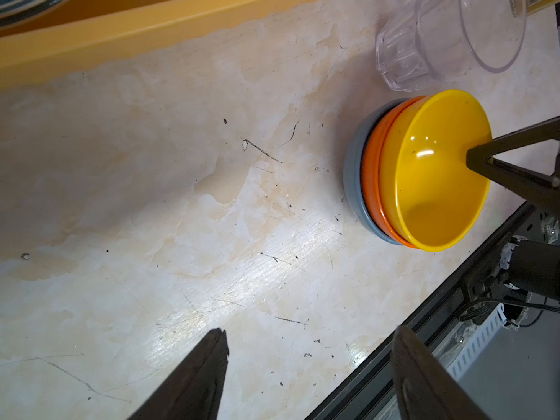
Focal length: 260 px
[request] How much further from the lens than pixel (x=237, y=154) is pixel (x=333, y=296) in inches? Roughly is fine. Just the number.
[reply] 2
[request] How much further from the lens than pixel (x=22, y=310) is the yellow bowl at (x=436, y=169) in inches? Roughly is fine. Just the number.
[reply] 2
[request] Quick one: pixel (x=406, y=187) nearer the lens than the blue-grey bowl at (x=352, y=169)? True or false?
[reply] False
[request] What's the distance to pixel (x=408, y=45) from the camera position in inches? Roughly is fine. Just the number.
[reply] 8
